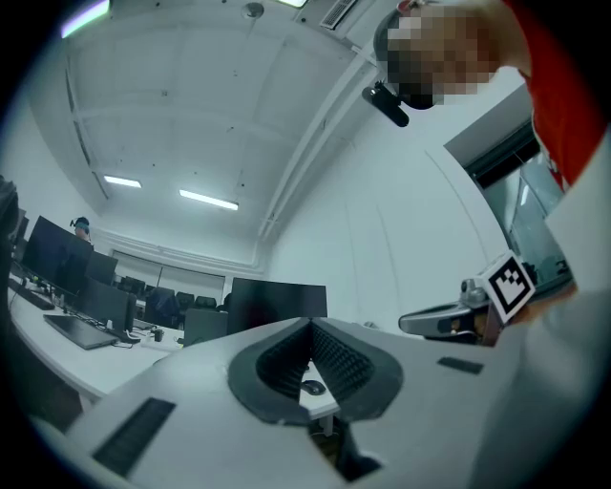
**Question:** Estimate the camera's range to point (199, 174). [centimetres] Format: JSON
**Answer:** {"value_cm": 253.3}

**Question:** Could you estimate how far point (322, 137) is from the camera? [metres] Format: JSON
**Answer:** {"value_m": 1.445}

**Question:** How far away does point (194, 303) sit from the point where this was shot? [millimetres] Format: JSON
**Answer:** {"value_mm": 2125}

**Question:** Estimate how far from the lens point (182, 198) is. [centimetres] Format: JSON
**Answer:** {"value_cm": 297.6}

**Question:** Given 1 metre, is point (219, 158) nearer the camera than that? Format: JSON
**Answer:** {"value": false}

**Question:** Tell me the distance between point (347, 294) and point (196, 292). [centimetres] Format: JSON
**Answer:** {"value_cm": 451.2}

